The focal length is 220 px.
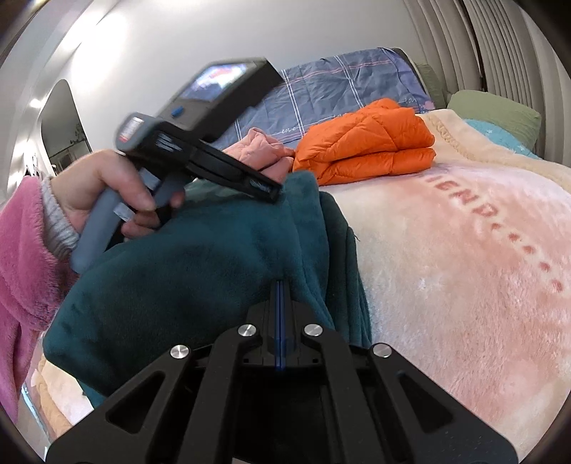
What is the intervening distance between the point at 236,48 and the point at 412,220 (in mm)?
1421

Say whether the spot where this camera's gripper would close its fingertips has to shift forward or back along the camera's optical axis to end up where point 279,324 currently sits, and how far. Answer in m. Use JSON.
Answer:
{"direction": "back", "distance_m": 0.045}

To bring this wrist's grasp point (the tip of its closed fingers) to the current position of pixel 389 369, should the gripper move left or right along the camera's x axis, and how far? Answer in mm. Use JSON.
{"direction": "right", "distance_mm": 34}

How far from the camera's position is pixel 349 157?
1.049 ft

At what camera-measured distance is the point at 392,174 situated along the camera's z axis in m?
0.298

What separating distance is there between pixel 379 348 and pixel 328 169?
30.1cm

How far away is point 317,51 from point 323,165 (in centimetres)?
115.8

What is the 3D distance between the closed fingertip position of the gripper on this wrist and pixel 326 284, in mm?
32

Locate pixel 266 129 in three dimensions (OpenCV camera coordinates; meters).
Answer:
(-0.087, -0.500, 0.988)

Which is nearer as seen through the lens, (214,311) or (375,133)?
(214,311)

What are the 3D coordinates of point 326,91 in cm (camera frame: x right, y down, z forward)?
(20.7, -68.6, 90.1)

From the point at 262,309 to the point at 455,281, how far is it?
150 millimetres

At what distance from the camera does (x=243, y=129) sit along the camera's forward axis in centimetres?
101.8

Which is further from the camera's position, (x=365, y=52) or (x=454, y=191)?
(x=365, y=52)

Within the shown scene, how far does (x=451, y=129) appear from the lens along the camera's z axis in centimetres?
46.5

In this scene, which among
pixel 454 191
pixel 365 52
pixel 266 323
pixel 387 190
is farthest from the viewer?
pixel 365 52

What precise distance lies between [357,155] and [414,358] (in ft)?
0.953

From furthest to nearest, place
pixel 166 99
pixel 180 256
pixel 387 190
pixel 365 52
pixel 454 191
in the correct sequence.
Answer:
1. pixel 166 99
2. pixel 365 52
3. pixel 387 190
4. pixel 454 191
5. pixel 180 256

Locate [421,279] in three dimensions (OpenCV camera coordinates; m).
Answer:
(0.113, 0.040, 0.151)

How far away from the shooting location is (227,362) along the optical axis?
0.198 ft

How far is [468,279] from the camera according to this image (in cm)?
12.4

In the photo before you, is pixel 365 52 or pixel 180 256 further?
pixel 365 52

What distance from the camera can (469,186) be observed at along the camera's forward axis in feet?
0.639

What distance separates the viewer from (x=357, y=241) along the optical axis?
0.225m

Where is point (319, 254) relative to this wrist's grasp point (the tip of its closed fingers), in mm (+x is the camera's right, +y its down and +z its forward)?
(23, -20, 22)

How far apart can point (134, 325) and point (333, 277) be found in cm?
13.1

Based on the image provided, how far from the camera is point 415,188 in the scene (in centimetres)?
24.6
